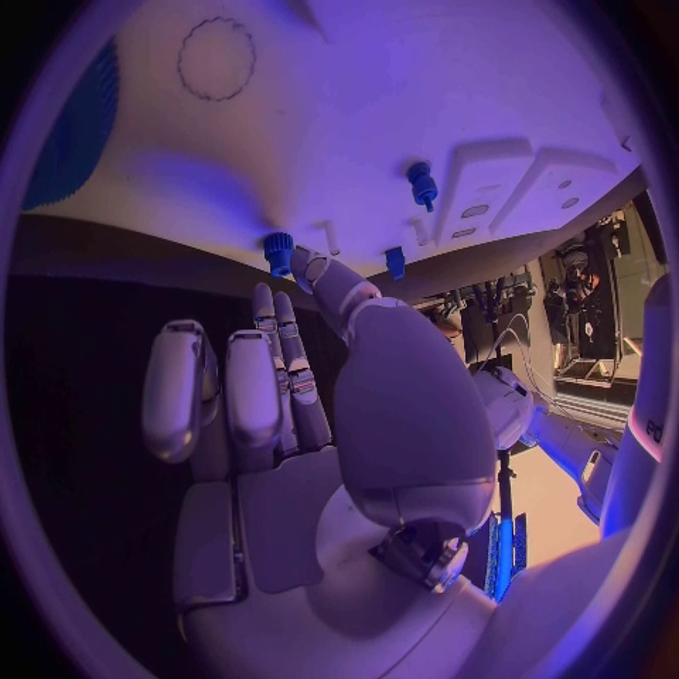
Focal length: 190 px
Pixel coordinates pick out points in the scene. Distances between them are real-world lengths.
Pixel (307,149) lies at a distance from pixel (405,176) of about 5.9 cm.
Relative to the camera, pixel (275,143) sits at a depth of 6.1 cm.
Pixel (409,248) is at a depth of 19.3 cm.
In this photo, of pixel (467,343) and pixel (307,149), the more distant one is pixel (467,343).
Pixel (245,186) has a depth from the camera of 7.6 cm.
